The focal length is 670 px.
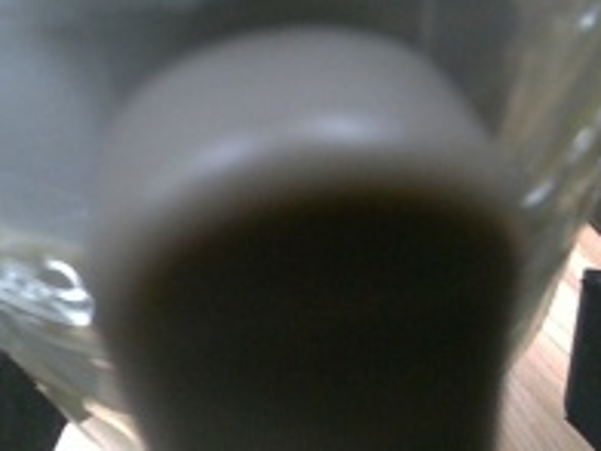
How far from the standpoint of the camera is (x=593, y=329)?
9.1 cm

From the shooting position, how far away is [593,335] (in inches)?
3.59

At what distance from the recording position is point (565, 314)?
7.23 inches

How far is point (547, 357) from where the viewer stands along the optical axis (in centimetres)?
17.5

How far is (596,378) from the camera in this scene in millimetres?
90

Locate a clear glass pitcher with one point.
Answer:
(222, 124)
